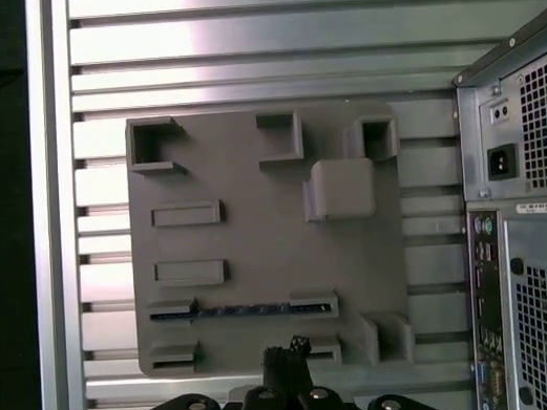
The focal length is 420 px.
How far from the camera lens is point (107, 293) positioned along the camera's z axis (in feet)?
1.103

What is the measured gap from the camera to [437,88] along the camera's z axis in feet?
1.129

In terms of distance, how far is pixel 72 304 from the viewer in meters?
0.335

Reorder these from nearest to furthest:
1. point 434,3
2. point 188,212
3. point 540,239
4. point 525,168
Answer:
point 540,239
point 525,168
point 188,212
point 434,3

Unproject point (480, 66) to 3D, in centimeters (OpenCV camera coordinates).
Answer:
(14.6, -9.8, 29.8)

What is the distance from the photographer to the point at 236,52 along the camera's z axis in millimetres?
343

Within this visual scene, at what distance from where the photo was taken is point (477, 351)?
0.324 metres

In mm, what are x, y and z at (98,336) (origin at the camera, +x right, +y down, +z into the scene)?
(-144, 108, 335)

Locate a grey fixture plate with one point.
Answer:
(250, 230)

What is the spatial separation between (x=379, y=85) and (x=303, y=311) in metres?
0.192

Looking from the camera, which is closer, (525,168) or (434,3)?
(525,168)

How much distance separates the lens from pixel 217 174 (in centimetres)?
33.3

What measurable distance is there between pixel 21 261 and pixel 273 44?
1.035 m

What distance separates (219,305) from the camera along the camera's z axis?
0.331 meters

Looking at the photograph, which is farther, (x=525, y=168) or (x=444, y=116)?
(x=444, y=116)

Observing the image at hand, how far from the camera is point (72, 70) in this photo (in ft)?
1.129

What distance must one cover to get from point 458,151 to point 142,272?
274 mm

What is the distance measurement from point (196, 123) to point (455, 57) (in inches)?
8.61
